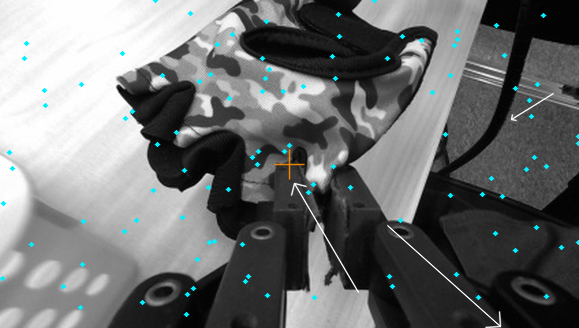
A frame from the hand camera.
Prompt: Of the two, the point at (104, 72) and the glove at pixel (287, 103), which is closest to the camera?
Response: the glove at pixel (287, 103)

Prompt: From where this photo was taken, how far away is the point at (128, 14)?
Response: 0.241 m

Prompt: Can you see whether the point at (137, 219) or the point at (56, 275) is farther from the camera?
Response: the point at (137, 219)

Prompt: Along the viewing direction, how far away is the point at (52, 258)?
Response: 0.092 m

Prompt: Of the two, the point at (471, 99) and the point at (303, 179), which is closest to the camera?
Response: the point at (303, 179)

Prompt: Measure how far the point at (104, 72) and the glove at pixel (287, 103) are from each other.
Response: 0.185 m

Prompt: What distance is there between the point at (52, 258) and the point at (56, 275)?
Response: 0.008 m

